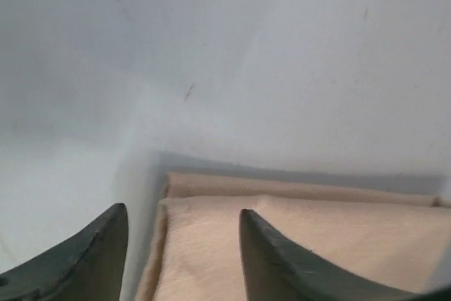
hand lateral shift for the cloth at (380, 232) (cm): 14.7 right
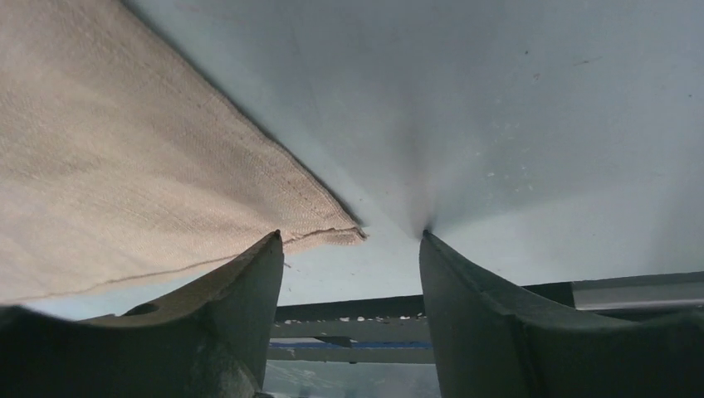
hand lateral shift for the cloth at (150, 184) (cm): 8.1 left
